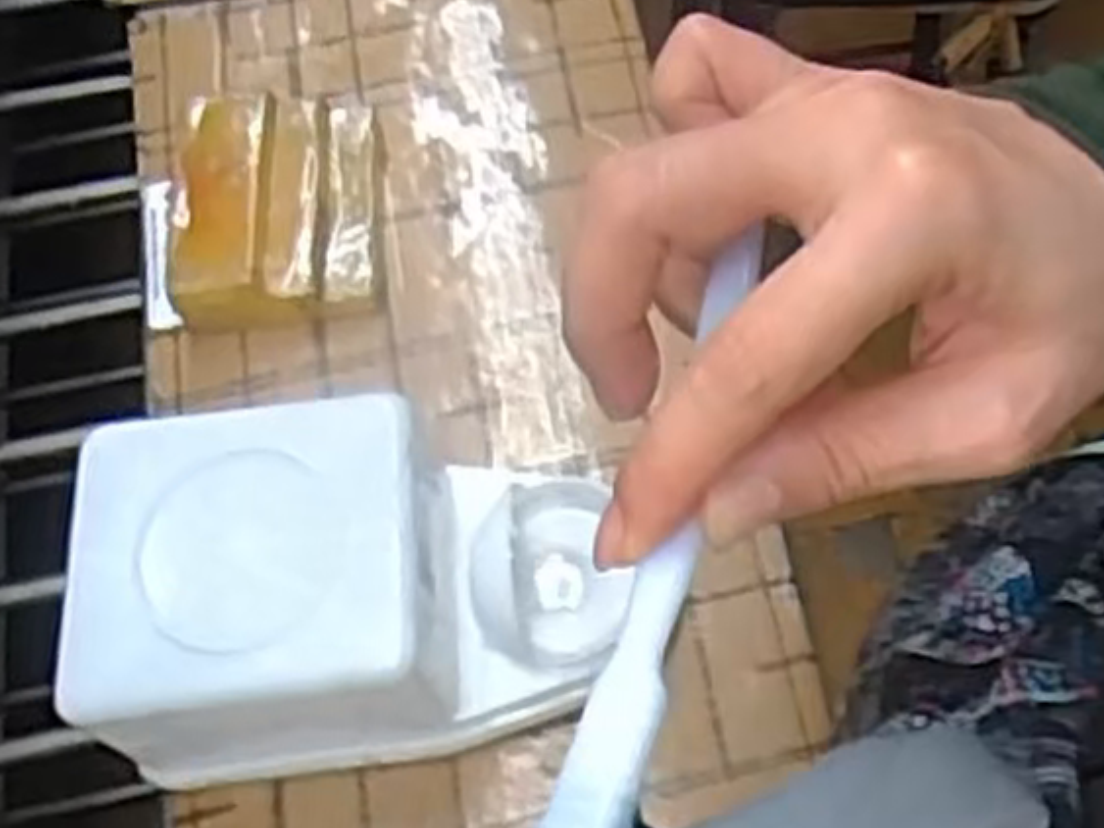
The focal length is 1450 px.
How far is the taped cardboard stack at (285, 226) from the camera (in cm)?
61.3
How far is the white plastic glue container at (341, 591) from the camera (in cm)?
49.5
